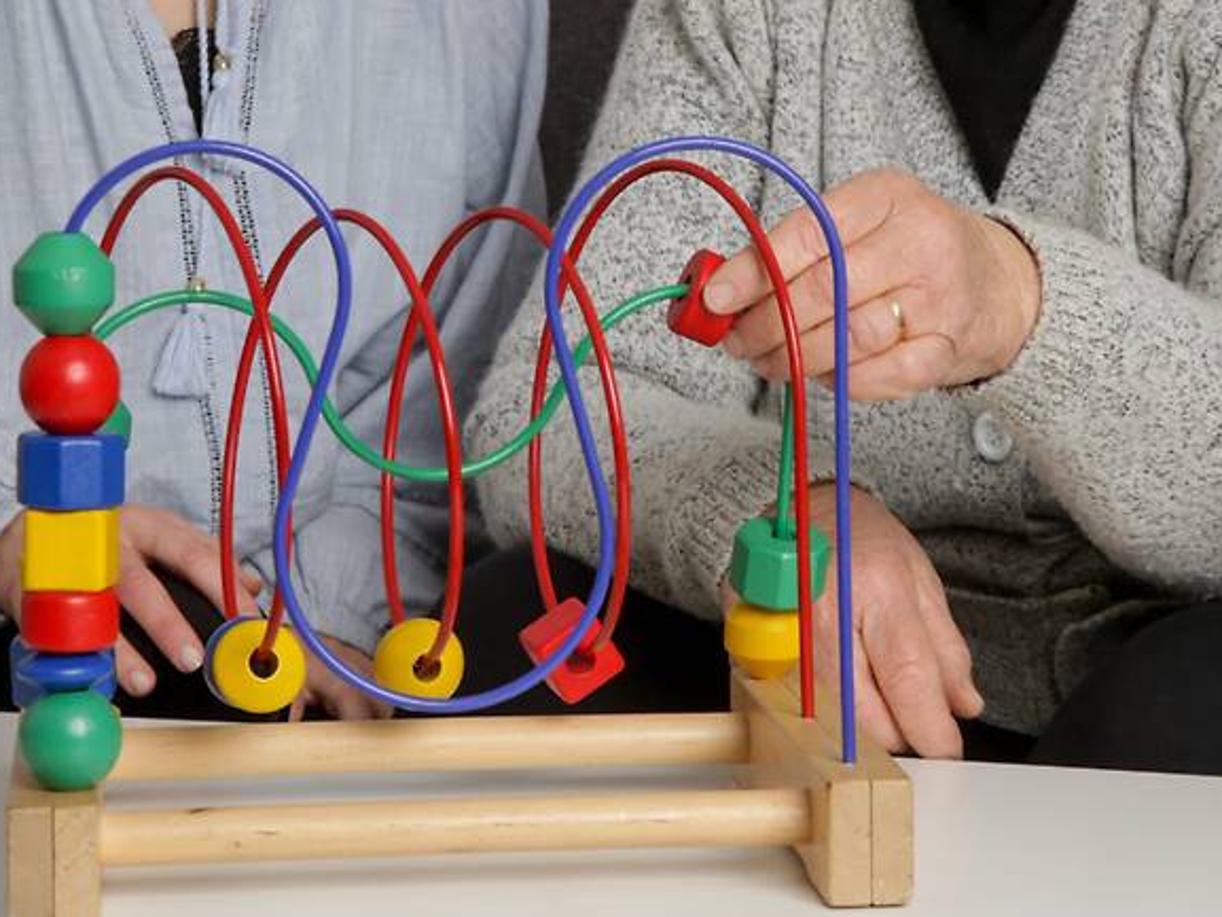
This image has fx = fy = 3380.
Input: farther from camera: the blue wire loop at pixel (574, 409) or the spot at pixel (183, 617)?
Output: The spot at pixel (183, 617) sits farther back.
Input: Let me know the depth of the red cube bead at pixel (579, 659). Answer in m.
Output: It's 1.086 m away.
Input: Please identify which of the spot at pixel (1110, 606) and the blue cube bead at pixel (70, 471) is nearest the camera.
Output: The blue cube bead at pixel (70, 471) is closer to the camera.
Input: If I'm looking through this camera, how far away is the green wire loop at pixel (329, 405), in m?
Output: That's 1.033 m.
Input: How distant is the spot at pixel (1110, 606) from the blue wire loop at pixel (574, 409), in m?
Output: Roughly 0.487 m.
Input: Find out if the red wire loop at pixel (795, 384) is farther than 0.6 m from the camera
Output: Yes
